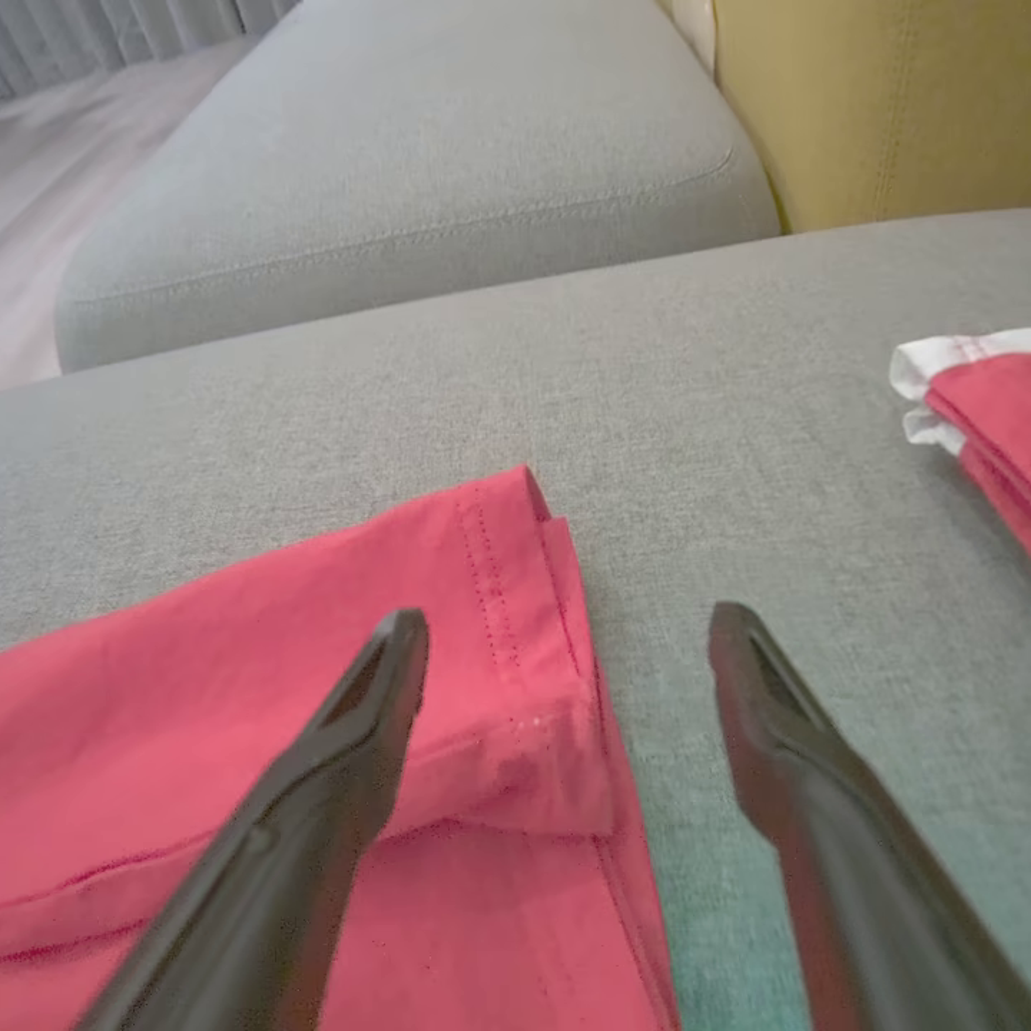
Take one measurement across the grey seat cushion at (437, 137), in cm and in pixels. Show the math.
Actual size ~ 48.0 cm
Edge pixels: (122, 198), (712, 84)
Size in the image = sqrt((712 - 122)**2 + (198 - 84)**2) = 601 px
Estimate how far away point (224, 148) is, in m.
0.567
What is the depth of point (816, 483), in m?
0.199
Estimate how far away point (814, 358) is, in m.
0.241
